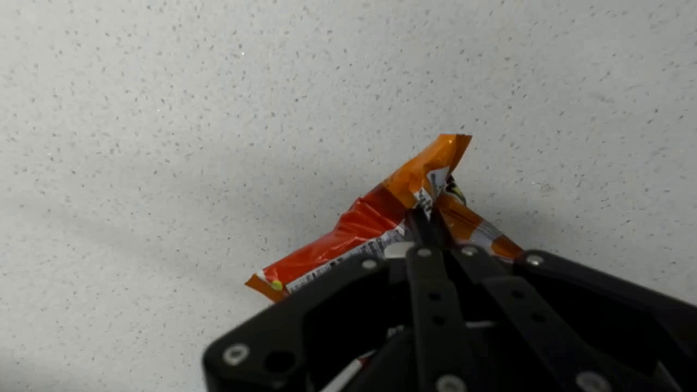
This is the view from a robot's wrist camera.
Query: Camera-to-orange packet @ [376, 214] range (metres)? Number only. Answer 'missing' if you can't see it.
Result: 0.17
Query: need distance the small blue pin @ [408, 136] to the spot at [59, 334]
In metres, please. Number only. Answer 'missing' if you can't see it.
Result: missing
